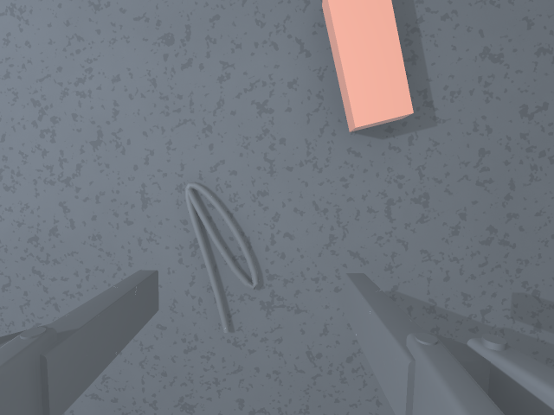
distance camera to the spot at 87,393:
274 mm
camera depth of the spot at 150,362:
266 mm
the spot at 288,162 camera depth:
240 mm
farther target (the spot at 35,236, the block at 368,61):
The spot at 35,236
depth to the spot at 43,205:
256 mm
